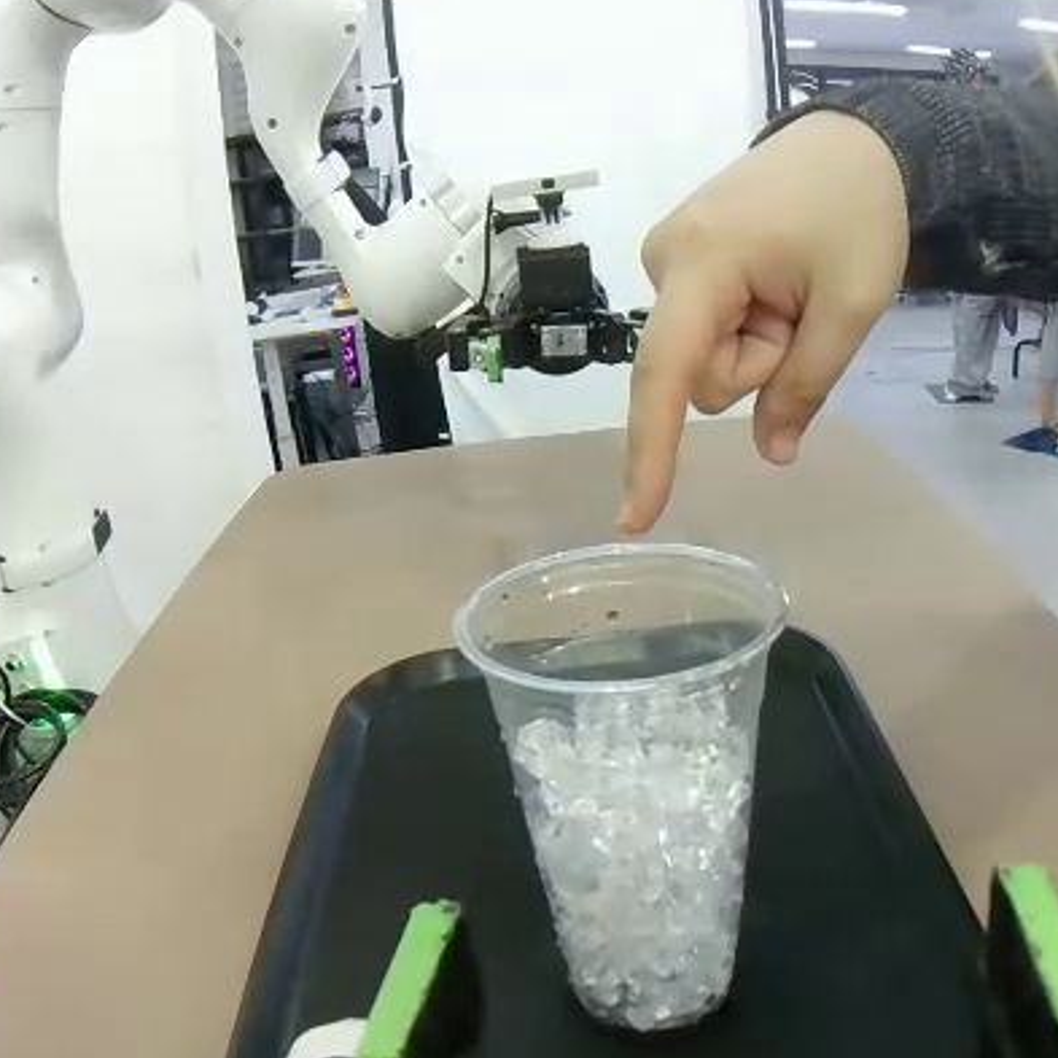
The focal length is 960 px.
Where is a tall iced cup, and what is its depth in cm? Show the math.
Location: (620, 652)
Opposite edges: (568, 976), (631, 544)
Apparent span = √((631 − 568)² + (976 − 544)²) = 437 px
Real span ≈ 14.3 cm
Distance from the camera = focal length × real span / apparent span = 960 × 14.3 / 437 = 31.4 cm
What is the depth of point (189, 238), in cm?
149.3
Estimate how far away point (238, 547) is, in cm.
72.4
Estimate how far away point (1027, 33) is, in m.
5.328
